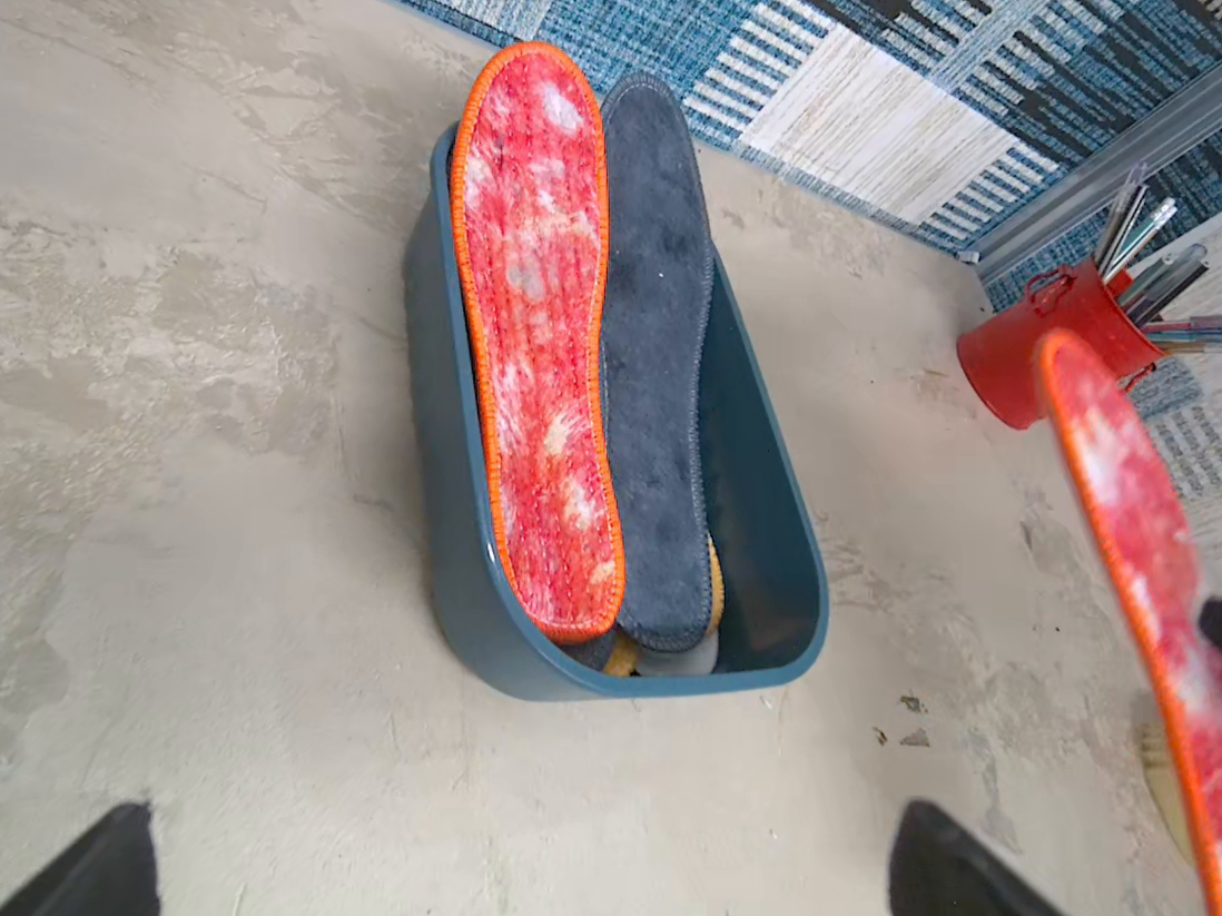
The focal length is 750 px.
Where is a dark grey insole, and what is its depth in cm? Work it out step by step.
Pixel: (659, 364)
Opposite edges: (656, 649), (661, 81)
Apparent size = sqrt((661 - 656)^2 + (649 - 81)^2) = 568 px
True size ≈ 25.5 cm
Depth = focal length * true size / apparent size = 750 * 25.5 / 568 = 33.7 cm
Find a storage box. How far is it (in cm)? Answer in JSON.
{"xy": [450, 559], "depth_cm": 26.7}
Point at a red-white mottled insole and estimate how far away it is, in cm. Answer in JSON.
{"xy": [535, 364], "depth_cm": 30.0}
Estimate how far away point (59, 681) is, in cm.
21.5
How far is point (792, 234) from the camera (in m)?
0.582
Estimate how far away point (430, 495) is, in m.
0.296
